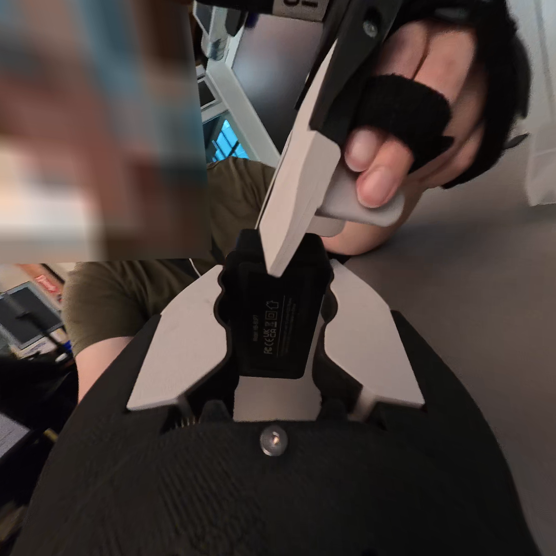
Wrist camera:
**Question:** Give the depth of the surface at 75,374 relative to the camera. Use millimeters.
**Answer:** Roughly 1492 millimeters from the viewpoint.

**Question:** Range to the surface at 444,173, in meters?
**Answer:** That's 0.140 meters.

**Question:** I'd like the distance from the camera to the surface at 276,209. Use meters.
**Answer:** Close to 0.094 meters.

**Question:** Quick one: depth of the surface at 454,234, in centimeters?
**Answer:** Somewhere near 30.2 centimeters.

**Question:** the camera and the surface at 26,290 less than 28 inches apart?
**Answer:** No.

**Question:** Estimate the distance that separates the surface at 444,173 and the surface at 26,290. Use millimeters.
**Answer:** About 2090 millimeters apart.

